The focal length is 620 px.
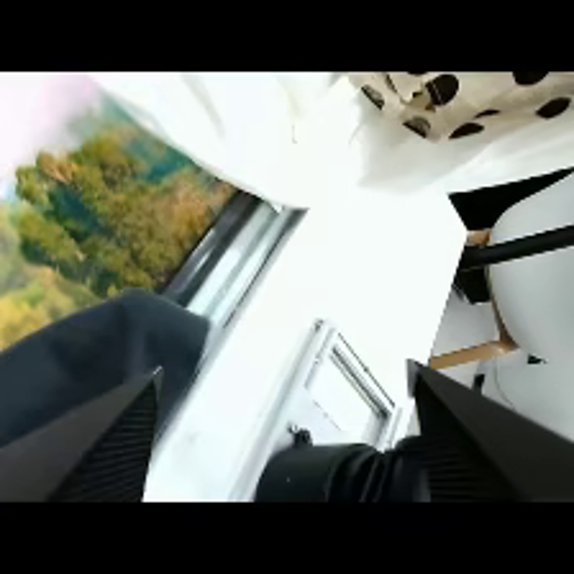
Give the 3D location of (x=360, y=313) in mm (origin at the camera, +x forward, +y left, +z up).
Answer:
(607, -91, -17)

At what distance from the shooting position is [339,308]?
1.907 feet

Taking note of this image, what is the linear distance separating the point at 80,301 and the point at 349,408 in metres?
0.29

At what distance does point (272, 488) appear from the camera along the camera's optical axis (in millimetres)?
446

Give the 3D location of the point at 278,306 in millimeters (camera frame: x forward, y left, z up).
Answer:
(516, -9, -8)

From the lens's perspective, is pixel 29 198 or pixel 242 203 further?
pixel 242 203

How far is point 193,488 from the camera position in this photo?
42.4cm

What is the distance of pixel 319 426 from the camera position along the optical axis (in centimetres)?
53.3

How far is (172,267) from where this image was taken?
1.463ft

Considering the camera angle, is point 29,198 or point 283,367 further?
point 283,367

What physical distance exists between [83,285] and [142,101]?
0.393 feet

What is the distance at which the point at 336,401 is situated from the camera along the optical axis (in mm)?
559

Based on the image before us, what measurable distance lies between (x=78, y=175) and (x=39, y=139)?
3.2cm

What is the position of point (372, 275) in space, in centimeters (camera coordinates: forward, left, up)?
(63.5, -10.8, 2.2)

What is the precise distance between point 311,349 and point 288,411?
63 millimetres

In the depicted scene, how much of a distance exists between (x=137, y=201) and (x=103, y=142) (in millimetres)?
45

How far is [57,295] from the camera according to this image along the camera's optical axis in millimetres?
376

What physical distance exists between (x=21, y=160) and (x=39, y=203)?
0.090ft

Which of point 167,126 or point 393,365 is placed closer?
point 167,126

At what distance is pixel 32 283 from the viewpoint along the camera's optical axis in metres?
0.36

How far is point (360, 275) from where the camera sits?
24.27 inches
